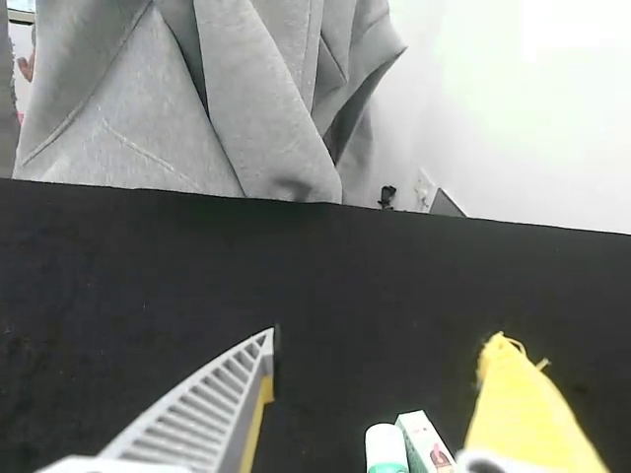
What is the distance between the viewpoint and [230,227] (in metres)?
0.394

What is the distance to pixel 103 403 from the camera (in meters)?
0.237

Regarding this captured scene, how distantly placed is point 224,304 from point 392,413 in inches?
5.15

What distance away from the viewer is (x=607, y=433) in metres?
0.277

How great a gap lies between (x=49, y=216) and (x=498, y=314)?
366 mm

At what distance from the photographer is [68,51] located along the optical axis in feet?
1.226

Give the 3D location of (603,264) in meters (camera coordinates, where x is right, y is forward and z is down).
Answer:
(0.299, 0.450, 0.034)

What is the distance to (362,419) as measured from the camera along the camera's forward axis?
25.5 cm

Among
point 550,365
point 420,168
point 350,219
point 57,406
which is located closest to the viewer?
point 57,406

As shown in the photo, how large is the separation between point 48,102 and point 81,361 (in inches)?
9.99

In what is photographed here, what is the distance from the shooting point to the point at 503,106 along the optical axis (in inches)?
41.62

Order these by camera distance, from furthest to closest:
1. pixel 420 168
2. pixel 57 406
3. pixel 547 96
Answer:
pixel 420 168 → pixel 547 96 → pixel 57 406

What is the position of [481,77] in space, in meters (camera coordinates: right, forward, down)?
(0.443, 1.130, -0.385)

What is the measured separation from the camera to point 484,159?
111.1 cm

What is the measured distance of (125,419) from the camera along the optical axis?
23.2cm

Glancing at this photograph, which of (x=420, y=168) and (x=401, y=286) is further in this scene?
(x=420, y=168)

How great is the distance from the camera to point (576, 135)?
2.830 feet

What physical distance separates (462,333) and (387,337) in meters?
0.060

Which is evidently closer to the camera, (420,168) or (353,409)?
(353,409)

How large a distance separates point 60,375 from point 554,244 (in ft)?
1.487

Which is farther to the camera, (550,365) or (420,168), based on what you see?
(420,168)

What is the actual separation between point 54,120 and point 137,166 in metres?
0.081

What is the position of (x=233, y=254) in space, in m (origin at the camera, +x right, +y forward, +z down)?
(-0.058, 0.362, 0.019)
